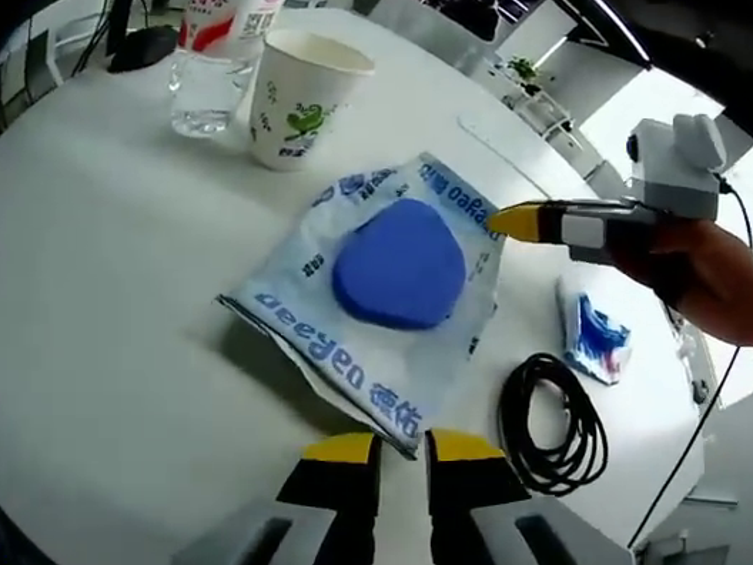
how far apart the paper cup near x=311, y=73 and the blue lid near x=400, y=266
Approx. 0.118 m.

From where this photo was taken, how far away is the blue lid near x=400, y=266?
Approx. 0.173 m.

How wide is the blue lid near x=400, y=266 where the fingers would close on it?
Approx. 0.077 m.

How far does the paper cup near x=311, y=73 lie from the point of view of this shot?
Approx. 0.111 m.

